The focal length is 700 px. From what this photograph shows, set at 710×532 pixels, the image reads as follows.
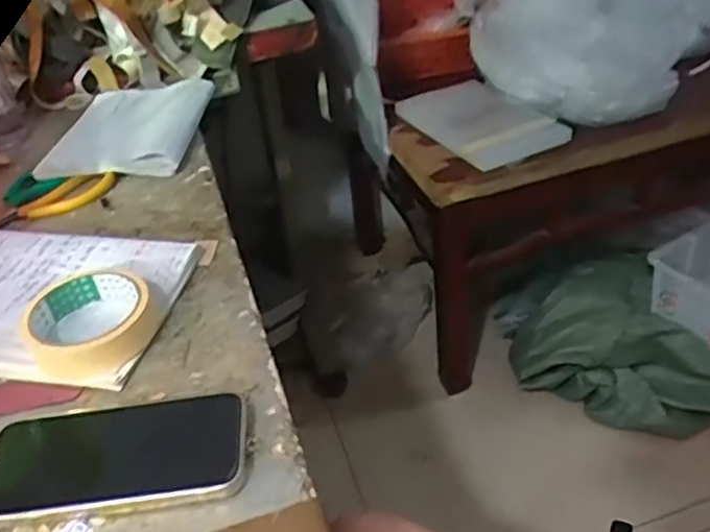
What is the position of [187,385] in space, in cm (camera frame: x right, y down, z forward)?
(-11.5, 8.2, 48.3)

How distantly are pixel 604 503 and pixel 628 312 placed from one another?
0.359 m

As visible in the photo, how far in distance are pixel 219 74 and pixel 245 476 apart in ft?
2.337

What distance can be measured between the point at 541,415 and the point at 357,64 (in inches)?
28.48

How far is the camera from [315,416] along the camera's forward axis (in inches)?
50.31

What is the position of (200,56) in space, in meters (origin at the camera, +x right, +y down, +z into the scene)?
(-0.213, -0.289, 0.969)

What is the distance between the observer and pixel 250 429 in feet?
1.436

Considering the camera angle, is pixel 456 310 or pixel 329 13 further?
pixel 456 310

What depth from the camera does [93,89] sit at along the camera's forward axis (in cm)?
91.4

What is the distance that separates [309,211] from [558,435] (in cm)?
80.6

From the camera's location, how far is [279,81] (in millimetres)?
1323

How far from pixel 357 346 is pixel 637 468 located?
58.2 centimetres

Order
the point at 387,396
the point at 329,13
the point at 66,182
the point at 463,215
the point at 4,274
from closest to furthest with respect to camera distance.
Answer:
1. the point at 4,274
2. the point at 66,182
3. the point at 463,215
4. the point at 329,13
5. the point at 387,396

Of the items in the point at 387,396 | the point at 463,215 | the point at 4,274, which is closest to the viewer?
the point at 4,274

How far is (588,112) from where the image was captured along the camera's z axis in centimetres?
114.3

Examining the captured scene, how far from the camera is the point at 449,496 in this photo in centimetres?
122.3

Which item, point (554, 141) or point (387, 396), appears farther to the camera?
point (387, 396)

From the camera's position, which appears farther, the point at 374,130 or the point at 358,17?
the point at 374,130

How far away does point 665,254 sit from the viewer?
1.413m

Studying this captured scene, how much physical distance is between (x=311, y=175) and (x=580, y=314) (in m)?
0.686

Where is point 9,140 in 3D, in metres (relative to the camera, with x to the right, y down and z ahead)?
(-0.412, -0.150, 0.835)

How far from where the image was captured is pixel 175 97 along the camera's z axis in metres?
0.824

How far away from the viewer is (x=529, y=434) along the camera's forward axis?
1.276 meters
